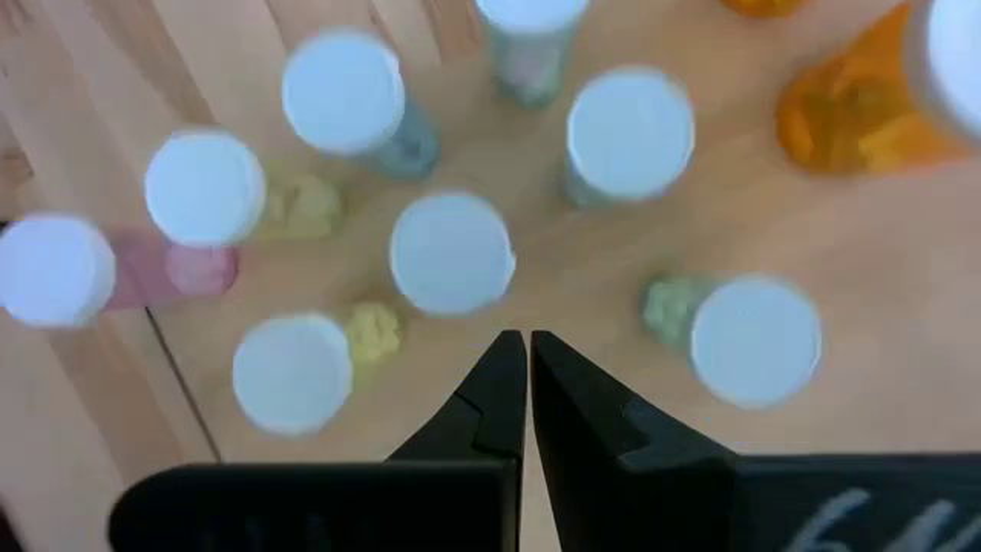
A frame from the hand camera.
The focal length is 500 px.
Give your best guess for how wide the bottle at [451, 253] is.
1.1 in
